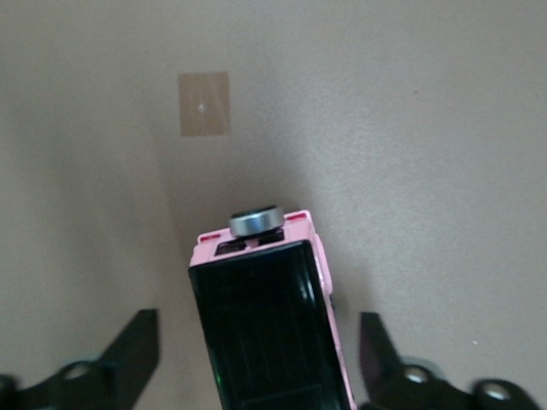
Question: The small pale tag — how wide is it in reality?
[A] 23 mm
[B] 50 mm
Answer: A

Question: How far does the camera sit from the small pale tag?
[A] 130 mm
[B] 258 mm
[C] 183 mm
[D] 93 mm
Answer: C

